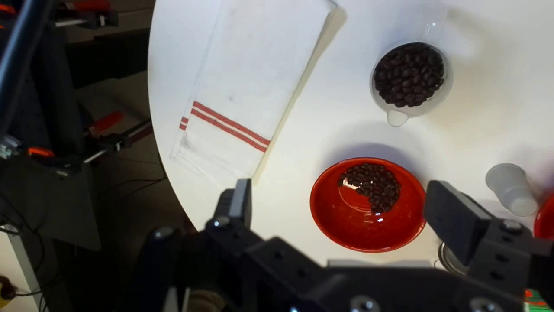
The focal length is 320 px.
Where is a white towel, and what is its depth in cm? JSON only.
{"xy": [266, 29], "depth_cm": 43.6}
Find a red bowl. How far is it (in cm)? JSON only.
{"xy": [366, 232], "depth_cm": 51.6}
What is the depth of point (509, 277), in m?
0.084
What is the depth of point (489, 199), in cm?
46.8
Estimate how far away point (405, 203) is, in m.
0.490
